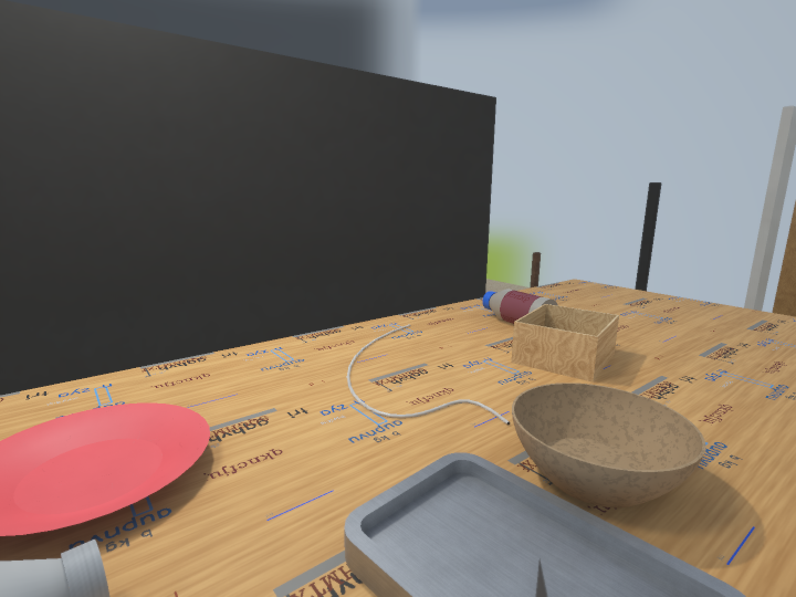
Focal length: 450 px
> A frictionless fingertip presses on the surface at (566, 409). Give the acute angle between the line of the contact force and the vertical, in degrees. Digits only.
60
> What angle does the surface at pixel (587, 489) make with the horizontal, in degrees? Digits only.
57
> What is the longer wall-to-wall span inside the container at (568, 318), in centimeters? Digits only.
10.3
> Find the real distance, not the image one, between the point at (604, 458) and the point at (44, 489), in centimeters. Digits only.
38.8
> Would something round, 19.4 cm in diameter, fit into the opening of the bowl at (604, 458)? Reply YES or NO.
NO.
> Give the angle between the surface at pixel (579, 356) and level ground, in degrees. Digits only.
90
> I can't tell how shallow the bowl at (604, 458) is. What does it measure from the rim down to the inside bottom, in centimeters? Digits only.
3.8
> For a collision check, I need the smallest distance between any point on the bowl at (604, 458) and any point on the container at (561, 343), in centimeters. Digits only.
11.5
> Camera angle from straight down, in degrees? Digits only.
76
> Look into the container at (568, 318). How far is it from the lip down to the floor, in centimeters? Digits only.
4.9
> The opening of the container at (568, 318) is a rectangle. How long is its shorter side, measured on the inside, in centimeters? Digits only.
8.7
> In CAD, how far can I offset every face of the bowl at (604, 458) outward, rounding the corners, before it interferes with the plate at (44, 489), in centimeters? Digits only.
21.9
